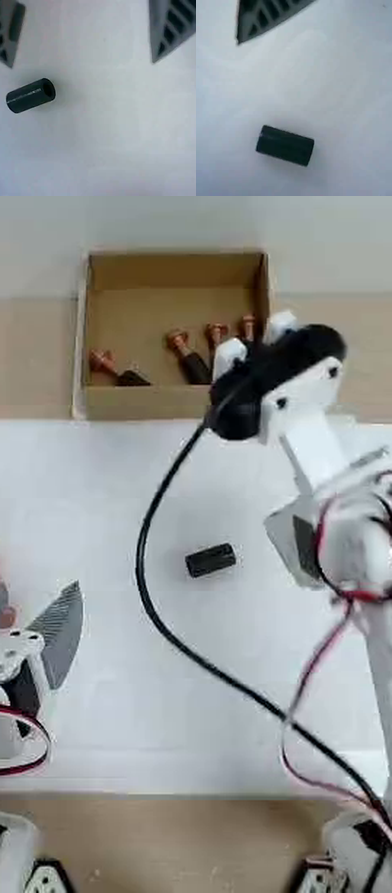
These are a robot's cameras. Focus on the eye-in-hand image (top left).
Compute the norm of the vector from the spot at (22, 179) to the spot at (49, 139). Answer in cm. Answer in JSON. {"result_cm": 5.7}
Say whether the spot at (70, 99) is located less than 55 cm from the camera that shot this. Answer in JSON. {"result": true}
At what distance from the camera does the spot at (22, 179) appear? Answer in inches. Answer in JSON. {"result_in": 8.5}
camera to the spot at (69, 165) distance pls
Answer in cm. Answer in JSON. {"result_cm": 24.0}
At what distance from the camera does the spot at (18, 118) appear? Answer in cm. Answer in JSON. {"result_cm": 24.2}
